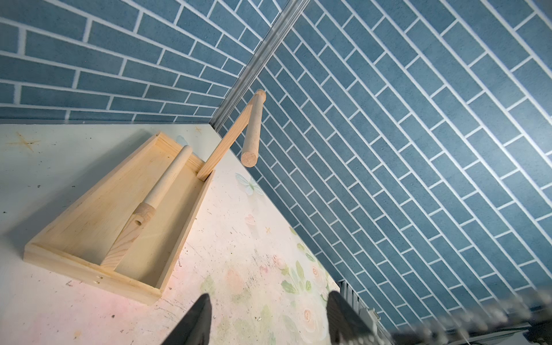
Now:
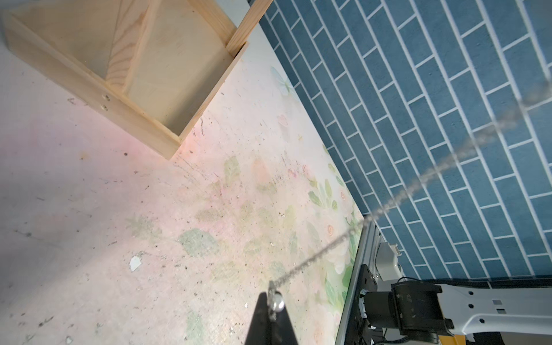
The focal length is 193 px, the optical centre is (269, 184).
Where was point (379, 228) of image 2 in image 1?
[356, 293]
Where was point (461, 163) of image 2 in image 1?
[401, 229]
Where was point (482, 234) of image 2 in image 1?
[438, 286]
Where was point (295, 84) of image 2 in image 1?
[258, 179]
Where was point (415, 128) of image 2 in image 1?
[359, 206]
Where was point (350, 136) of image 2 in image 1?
[311, 215]
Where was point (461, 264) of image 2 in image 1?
[434, 317]
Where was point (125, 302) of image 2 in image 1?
out of view
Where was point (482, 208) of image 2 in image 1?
[430, 264]
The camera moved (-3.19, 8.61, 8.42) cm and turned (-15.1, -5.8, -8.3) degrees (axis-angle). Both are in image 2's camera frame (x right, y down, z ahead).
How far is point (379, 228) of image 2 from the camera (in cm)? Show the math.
Same point in image 1: (356, 293)
Lens distortion: small, but non-square pixels can throw off triangulation
Estimated depth ≈ 67.9 cm
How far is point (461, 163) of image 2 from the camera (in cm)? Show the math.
Same point in image 1: (401, 229)
Lens distortion: small
Corrected for the turn = (401, 229) rotated by (15.1, 5.8, 8.3) degrees = (421, 199)
Parallax in x = 421 − 461 = -40 px
Pixels from centre = 421 − 269 = 152 px
Depth = (focal length × move right − pixels from centre × move ahead) / parallax = (193 × (-3.19) − 152 × 8.42) / (-40) = (-615.67 − 1279.84) / (-40) = -1895.51 / (-40) = 47.4 cm
